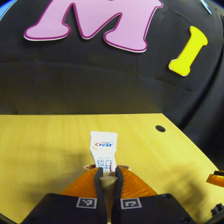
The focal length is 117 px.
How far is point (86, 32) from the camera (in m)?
0.233
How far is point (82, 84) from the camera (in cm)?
37.5
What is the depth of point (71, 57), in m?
0.285
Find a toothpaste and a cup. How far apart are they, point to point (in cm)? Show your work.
Toothpaste: pixel (103, 154), depth ≈ 15.3 cm
Cup: pixel (108, 180), depth ≈ 10.3 cm
Offset in the image plane ≈ 1.7 cm
Depth offset = 15.3 - 10.3 = 5.0 cm
Straight-line distance = √(offset in the image plane² + depth offset²) = √(1.7² + 5.0²) = 5.3 cm
